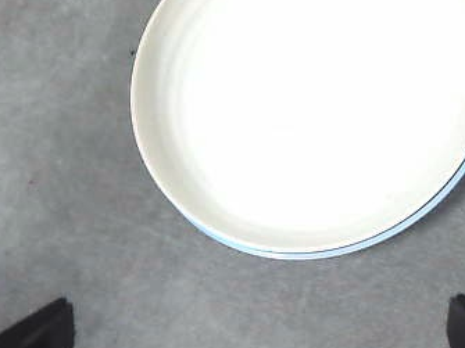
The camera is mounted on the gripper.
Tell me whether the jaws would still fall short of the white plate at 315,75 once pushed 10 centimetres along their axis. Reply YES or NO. YES.
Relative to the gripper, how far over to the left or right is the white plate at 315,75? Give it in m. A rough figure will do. Close to 0.03 metres to the right.
